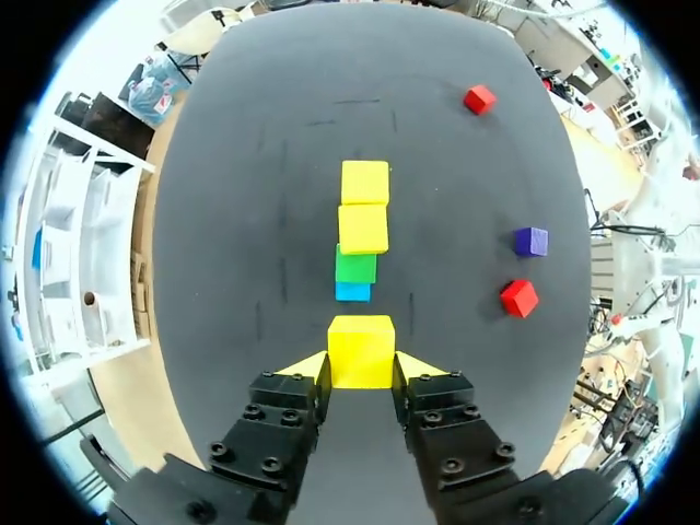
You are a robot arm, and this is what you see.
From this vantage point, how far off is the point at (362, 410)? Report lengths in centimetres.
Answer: roughly 22.9 cm
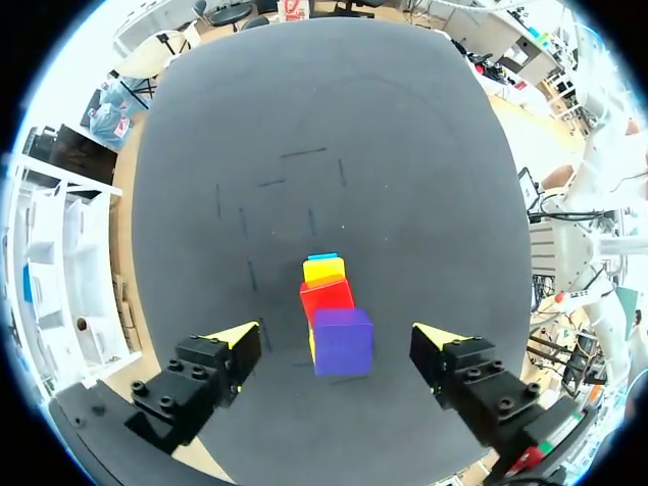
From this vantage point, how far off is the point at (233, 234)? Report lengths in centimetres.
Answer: roughly 25.1 cm
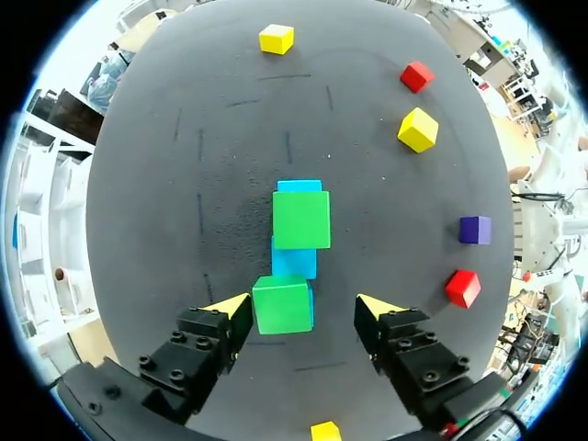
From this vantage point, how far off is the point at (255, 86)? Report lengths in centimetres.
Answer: roughly 16.2 cm
